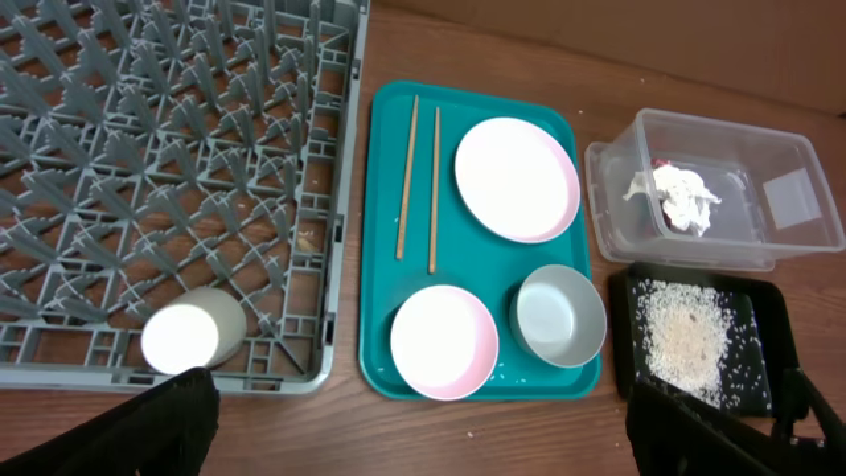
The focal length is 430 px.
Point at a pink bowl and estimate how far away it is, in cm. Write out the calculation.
Pixel: (444, 337)
Endpoints: (444, 286), (444, 399)
Size in pixels = 399 - 286 = 113 px
Real size ≈ 11.9 cm
Distance = focal length * real size / size in pixels = 430 * 11.9 / 113 = 45.3 cm
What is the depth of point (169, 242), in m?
0.452
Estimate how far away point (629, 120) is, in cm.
70.4
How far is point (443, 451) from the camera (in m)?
0.467
